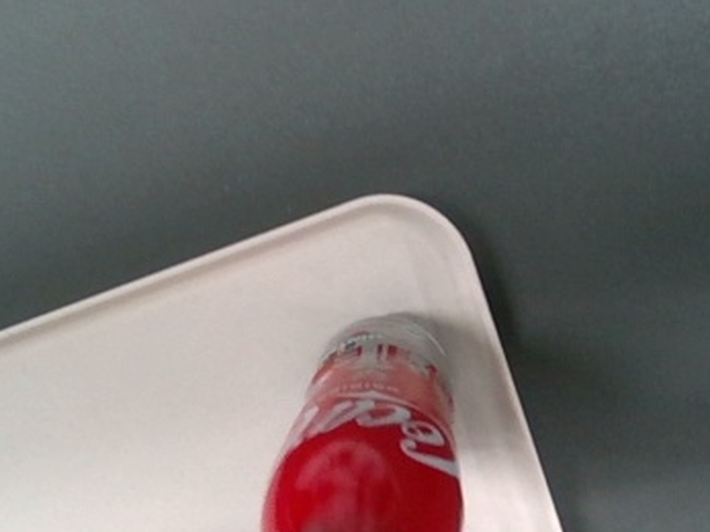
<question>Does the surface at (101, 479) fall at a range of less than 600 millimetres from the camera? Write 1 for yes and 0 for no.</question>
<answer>1</answer>
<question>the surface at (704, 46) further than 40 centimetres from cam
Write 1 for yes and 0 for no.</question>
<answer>0</answer>
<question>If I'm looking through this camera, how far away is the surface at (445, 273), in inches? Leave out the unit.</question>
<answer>11.7</answer>
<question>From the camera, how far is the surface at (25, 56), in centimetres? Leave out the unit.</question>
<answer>32.7</answer>
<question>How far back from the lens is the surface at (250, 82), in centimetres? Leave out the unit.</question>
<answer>31.0</answer>
